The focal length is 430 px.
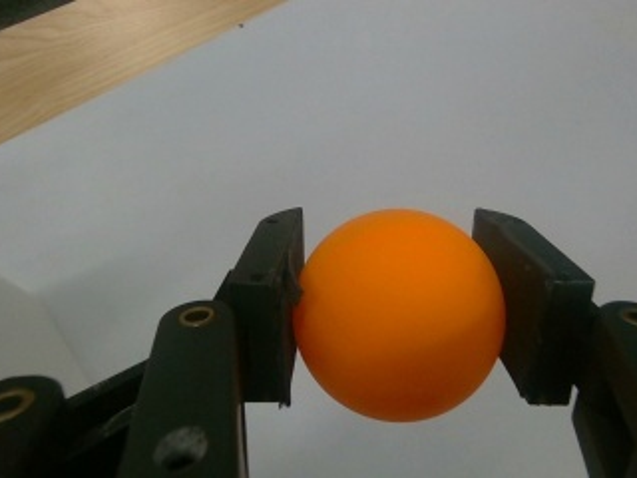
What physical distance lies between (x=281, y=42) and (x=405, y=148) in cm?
11.7

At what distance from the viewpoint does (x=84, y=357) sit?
0.23 meters

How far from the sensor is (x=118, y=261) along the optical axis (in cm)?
24.7

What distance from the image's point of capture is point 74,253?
0.25 metres

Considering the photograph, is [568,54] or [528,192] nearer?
[528,192]

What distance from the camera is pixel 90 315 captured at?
9.33 inches

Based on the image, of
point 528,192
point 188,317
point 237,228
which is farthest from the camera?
point 528,192

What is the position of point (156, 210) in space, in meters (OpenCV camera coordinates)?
(-0.095, -0.017, 0.259)

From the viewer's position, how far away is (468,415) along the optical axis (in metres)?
0.23

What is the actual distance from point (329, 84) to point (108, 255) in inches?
6.98

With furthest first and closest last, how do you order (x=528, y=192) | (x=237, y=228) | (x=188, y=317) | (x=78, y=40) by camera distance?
1. (x=78, y=40)
2. (x=528, y=192)
3. (x=237, y=228)
4. (x=188, y=317)

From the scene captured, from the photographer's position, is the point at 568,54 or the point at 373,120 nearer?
the point at 373,120

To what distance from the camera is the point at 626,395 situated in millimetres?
58

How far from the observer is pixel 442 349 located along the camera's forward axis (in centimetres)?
7.7

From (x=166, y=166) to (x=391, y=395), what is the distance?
0.750ft

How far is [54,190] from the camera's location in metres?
0.26

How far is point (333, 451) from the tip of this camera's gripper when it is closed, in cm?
15.2

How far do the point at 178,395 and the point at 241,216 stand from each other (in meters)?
0.21

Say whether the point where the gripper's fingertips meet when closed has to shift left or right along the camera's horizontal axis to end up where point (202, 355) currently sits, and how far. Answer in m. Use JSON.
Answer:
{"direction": "left", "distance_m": 0.034}

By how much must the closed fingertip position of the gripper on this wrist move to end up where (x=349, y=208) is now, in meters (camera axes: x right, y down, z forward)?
(0.003, -0.021, 0.156)

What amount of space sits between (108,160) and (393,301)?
0.24 m

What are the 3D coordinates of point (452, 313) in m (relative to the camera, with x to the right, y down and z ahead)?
(0.025, 0.014, 0.078)

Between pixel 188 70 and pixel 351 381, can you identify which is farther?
pixel 188 70

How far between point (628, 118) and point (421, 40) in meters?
0.17

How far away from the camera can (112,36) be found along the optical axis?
0.32m

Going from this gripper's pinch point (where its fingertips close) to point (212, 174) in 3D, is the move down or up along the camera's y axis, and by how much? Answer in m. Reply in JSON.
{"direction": "up", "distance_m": 0.042}

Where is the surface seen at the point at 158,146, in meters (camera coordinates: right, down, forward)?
(-0.099, -0.057, 0.273)
